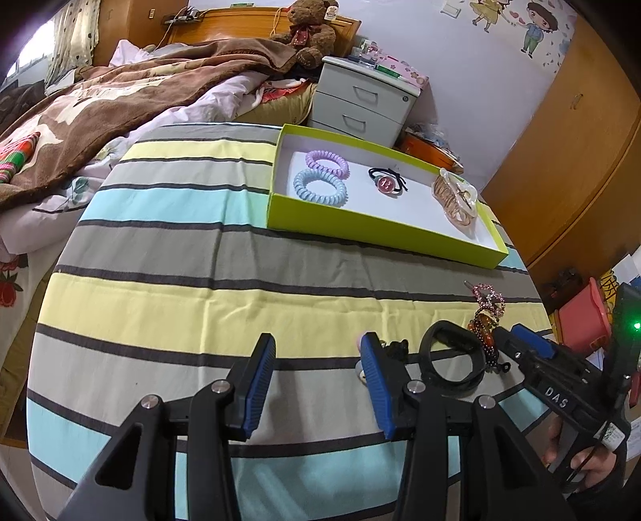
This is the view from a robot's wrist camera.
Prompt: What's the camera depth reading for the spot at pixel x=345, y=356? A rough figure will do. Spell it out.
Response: Fifteen centimetres.

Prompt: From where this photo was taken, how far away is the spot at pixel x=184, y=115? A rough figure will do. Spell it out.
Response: Thirty-eight centimetres.

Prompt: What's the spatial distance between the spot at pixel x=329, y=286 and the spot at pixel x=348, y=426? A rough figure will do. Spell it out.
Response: Ten centimetres.

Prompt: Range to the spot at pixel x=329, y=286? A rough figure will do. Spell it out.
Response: Eighteen centimetres.

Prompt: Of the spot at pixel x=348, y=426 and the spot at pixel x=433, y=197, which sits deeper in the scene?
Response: The spot at pixel x=433, y=197.

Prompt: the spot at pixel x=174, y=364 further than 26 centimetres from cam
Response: No.

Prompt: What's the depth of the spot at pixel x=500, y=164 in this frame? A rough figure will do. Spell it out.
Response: One hundred four centimetres.

